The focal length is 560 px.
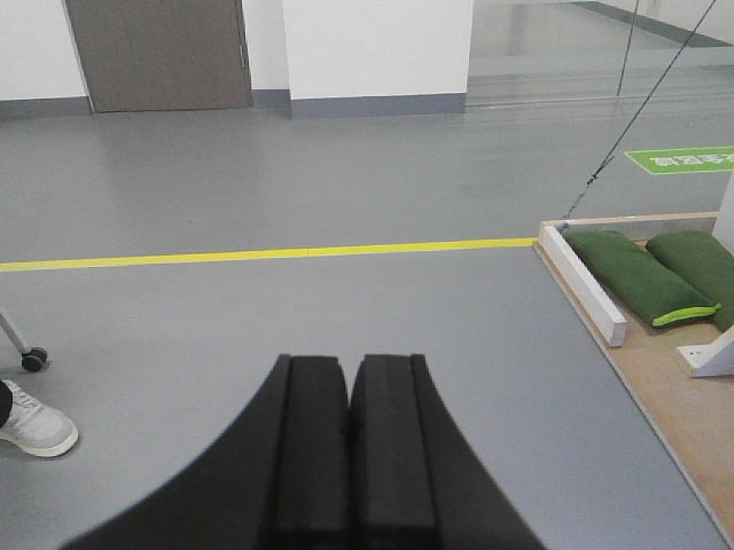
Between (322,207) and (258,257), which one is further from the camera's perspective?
(322,207)

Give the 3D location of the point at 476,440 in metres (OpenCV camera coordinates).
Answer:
(0.260, 0.400, 1.196)

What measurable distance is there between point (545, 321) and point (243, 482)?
1.55m

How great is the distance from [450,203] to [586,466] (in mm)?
1192

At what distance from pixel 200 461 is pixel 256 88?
3.32 meters

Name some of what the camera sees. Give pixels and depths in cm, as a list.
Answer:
- chair caster (36,358): 141.0 cm

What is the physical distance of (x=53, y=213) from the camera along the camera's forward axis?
2202mm

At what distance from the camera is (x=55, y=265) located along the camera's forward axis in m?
1.87

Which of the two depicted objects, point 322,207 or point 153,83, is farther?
point 153,83

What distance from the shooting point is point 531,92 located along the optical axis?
3.20 m

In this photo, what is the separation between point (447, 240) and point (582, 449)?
88.7 cm

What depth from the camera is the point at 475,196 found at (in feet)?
7.21

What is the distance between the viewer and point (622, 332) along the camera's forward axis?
4.559 ft

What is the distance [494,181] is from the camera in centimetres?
230.6

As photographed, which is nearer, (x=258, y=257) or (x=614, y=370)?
(x=614, y=370)

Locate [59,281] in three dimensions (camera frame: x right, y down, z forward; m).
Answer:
(-0.917, 0.097, 1.790)

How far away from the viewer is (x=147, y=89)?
3230 millimetres

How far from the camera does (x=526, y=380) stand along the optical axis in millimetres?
1343
